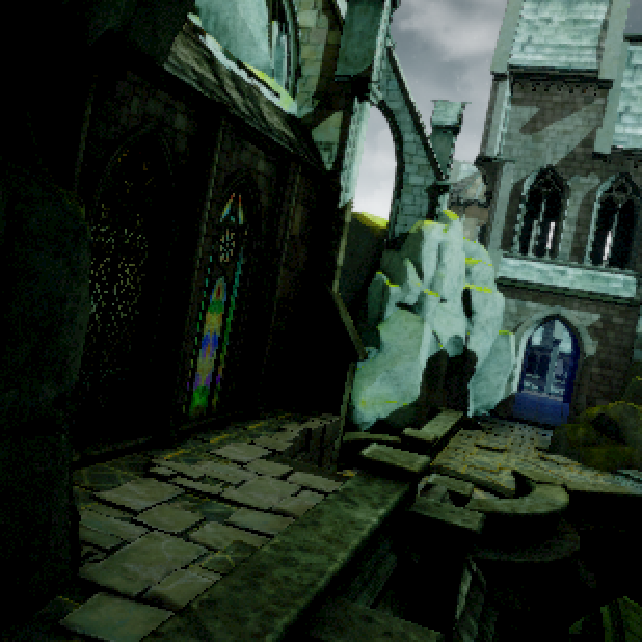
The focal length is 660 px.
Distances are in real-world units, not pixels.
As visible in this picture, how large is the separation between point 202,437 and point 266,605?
7241mm

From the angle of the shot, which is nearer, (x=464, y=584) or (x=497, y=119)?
(x=464, y=584)

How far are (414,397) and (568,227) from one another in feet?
40.2

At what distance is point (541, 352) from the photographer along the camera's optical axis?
53622 millimetres

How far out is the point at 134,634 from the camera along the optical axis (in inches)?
220

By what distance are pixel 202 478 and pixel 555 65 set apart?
1096 inches

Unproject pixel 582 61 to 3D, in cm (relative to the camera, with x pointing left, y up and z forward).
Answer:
(-1195, 1195, 3014)

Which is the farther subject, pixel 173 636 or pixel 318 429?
pixel 318 429

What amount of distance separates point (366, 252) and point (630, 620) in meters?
16.4

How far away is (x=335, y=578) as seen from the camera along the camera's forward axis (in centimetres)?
600

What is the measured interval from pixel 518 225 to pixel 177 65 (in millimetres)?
24114

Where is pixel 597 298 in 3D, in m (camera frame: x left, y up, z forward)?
(-12.08, 1.07, 29.41)

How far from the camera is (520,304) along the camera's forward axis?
30628 millimetres

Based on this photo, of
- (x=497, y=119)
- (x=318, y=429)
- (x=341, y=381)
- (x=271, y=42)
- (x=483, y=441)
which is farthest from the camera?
(x=497, y=119)

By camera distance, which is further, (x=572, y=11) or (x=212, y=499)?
(x=572, y=11)

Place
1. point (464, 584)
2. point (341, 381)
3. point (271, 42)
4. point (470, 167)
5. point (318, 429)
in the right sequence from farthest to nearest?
point (470, 167), point (271, 42), point (341, 381), point (318, 429), point (464, 584)

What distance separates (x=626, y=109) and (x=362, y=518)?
96.0 ft

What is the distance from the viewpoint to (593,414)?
2545 cm

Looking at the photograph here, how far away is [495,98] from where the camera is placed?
31337mm

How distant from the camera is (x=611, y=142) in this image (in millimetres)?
29664

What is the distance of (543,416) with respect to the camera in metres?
32.7

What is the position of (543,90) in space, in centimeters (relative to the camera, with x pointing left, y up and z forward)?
(-1040, 1090, 3096)

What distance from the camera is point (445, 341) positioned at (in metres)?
26.4
